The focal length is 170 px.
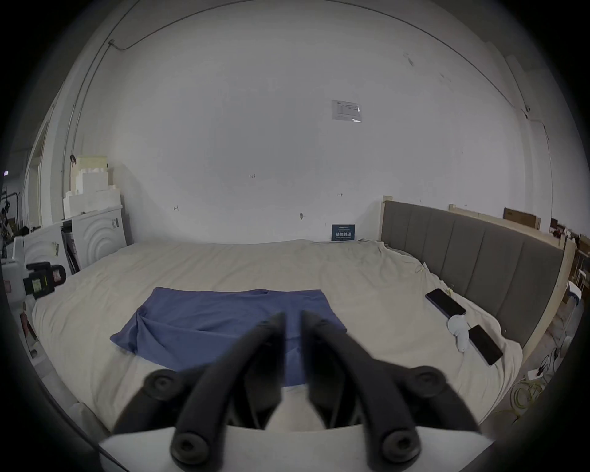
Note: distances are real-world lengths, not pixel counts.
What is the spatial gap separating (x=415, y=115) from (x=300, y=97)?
0.979 metres

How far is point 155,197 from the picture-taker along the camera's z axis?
112.5cm

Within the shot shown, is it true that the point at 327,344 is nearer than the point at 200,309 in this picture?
Yes

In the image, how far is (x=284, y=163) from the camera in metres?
1.114

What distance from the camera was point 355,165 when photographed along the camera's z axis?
1.126 metres

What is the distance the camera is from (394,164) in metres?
1.122

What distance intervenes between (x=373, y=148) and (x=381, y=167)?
0.150 m

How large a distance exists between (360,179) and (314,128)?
489 millimetres

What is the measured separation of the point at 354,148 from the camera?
109.4 cm

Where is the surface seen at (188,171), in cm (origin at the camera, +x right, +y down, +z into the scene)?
(-80.2, -48.8, 109.4)

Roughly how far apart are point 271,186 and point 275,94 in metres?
0.699

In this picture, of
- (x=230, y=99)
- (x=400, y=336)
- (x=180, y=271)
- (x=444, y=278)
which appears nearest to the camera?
(x=400, y=336)

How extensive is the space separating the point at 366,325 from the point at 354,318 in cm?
4.1

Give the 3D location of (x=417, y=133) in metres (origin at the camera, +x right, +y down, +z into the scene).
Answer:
(1.015, -0.852, 1.052)

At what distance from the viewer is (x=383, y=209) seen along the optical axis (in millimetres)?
1115

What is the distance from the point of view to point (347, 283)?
0.635 m

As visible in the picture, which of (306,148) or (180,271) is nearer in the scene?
(180,271)

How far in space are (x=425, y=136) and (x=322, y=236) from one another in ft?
4.150

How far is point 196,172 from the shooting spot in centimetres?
110.0

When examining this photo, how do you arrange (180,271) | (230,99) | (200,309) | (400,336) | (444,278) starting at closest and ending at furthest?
1. (400,336)
2. (200,309)
3. (444,278)
4. (180,271)
5. (230,99)

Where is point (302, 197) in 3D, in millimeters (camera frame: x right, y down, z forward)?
(50, -267, 1176)

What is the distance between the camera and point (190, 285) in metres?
0.590

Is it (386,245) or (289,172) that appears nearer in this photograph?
(386,245)
